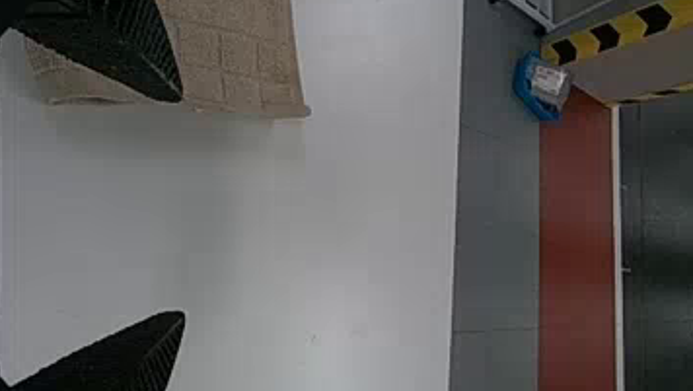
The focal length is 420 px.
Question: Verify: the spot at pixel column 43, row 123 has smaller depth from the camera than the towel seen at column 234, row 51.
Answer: Yes

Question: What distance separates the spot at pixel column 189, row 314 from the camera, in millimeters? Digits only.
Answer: 276

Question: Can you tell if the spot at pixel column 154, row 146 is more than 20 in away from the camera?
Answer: No

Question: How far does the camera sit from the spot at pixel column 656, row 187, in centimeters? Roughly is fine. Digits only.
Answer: 307

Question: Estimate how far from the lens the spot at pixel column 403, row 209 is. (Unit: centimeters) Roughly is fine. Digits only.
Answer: 40

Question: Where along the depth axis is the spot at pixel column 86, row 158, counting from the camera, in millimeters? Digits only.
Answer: 250

